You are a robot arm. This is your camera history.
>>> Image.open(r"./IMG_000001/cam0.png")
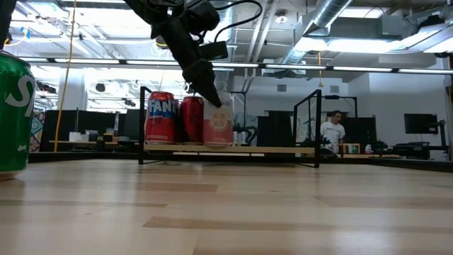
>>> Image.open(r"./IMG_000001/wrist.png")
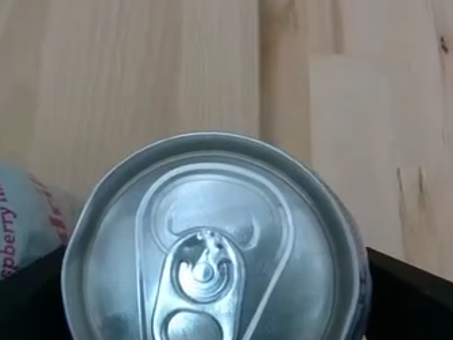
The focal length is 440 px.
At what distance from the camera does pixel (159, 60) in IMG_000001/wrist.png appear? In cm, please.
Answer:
Around 25.0 cm.
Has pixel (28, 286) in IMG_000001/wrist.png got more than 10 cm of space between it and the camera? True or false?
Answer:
false
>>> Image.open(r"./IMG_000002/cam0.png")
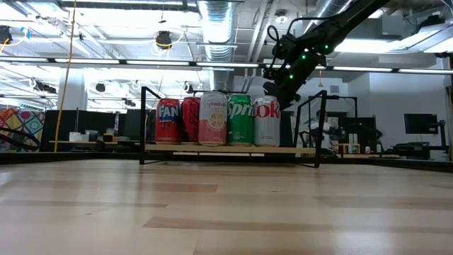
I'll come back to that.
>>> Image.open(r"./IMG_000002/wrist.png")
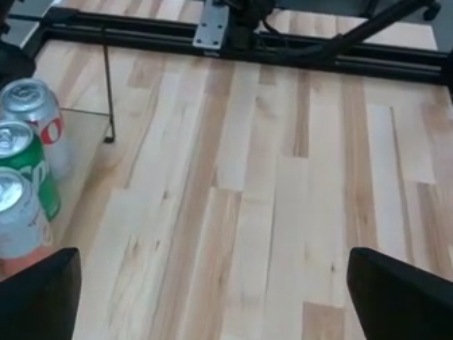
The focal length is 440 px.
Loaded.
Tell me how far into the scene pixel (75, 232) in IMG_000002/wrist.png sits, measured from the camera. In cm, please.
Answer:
53.1 cm or so.
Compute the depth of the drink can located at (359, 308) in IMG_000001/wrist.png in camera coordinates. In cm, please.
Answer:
About 8.4 cm.
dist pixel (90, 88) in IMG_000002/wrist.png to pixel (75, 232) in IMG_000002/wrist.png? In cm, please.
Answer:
28.4 cm
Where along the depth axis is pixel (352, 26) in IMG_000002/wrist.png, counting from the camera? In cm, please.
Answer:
The camera is 88.8 cm from pixel (352, 26) in IMG_000002/wrist.png.
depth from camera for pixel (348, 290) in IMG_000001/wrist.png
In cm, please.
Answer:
Looks like 8.5 cm.
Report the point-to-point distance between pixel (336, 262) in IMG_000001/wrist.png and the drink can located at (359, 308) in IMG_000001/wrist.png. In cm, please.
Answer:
Best guess: 0.9 cm.
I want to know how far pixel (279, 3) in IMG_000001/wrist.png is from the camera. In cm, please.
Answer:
Its depth is about 29.2 cm.
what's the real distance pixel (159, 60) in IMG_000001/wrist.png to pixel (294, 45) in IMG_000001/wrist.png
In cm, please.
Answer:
approx 8.8 cm
